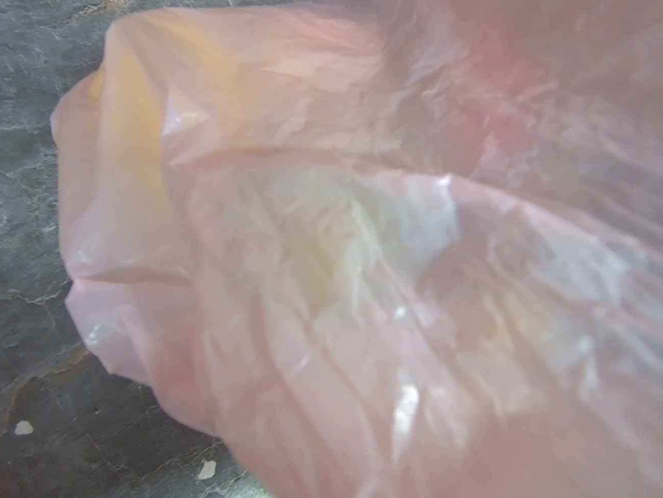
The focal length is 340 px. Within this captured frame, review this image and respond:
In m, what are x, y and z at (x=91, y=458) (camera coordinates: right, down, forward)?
(-0.108, 0.088, 0.154)

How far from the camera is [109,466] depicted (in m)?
0.155

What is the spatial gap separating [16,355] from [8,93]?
0.401ft

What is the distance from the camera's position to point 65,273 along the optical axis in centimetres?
16.7

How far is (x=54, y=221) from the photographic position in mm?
172

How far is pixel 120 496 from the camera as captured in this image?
0.153 meters

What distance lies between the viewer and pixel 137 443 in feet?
0.523

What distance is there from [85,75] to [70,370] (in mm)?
144

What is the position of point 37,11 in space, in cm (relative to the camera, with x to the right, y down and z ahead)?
(-15.8, -12.0, 19.3)

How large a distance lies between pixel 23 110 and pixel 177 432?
17.0 centimetres

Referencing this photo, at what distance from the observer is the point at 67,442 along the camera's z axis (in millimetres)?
153

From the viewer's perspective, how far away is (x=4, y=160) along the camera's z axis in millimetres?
173

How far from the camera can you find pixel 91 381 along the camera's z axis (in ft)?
0.527

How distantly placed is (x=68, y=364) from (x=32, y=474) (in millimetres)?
43

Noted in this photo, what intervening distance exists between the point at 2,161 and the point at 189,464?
0.540 feet

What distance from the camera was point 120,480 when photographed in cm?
15.4

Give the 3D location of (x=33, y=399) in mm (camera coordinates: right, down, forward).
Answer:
(-132, 63, 154)
